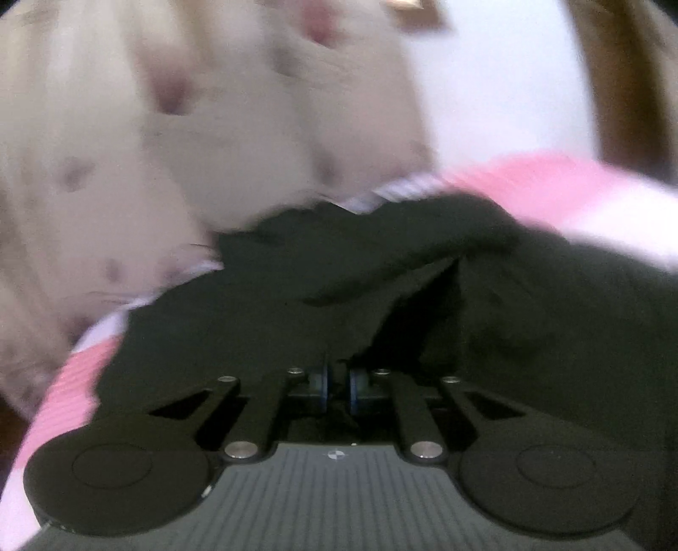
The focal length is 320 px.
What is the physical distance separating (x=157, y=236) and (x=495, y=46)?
811 mm

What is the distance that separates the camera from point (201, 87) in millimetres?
394

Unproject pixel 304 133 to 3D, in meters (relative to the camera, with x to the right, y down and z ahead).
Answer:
(-0.055, -0.251, 0.488)

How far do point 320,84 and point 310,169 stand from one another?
0.501 feet

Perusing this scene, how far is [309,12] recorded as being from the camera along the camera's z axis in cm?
35.9

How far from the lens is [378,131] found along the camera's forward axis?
0.511 meters

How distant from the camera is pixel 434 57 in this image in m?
0.482

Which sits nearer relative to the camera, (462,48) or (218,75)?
(218,75)

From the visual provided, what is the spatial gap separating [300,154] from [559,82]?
0.716 meters

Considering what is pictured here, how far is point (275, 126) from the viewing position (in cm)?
47.1

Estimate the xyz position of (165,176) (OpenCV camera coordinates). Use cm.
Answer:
(-29.4, -18.2, 45.8)

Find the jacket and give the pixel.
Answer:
(466, 318)

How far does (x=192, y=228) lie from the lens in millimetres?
519

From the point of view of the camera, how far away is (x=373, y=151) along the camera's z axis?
52.7 centimetres

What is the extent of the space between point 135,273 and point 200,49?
436 mm

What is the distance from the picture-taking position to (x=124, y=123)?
39.5cm

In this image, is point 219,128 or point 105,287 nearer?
point 219,128

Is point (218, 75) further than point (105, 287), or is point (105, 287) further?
point (105, 287)
